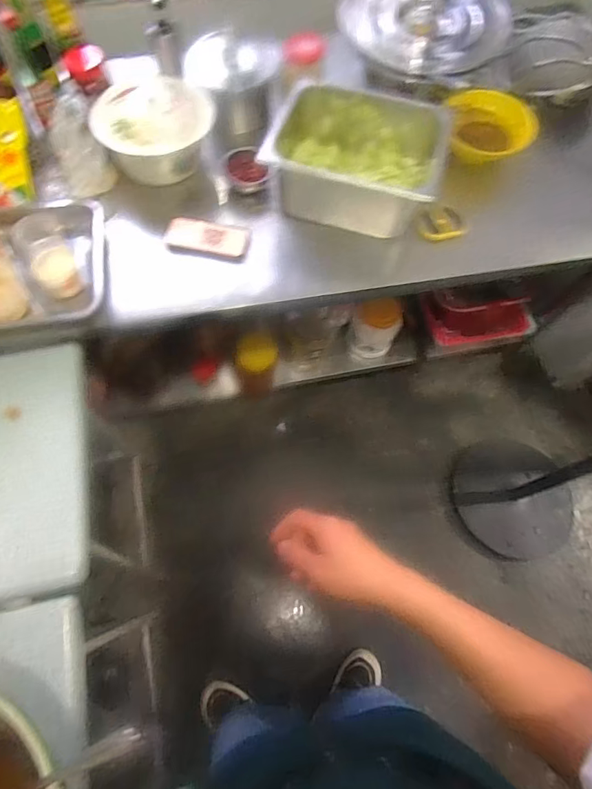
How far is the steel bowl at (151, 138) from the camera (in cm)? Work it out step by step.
Edges: (88, 124), (214, 124)
Physical size ≈ 26.2 cm
Apparent size = 214 − 88 = 126 px
Focal length ≈ 460 px
Distance = focal length × physical size ÷ apparent size = 460 × 26.2 ÷ 126 = 95.7 cm
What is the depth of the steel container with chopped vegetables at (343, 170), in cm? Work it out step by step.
Edges: (259, 147), (441, 187)
Physical size ≈ 37.0 cm
Apparent size = √((441 − 259)² + (187 − 147)²) = 186 px
Distance = focal length × physical size ÷ apparent size = 460 × 37.0 ÷ 186 = 91.5 cm
